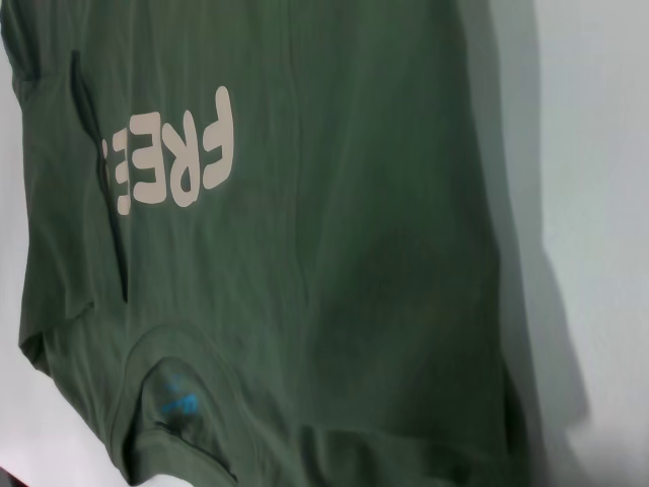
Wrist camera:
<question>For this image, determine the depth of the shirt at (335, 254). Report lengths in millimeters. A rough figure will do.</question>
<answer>229</answer>
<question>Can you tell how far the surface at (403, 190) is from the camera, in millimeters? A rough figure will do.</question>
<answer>210</answer>
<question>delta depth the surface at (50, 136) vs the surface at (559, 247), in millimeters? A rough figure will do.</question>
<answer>303</answer>
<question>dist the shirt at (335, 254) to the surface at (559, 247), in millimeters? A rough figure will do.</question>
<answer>81</answer>
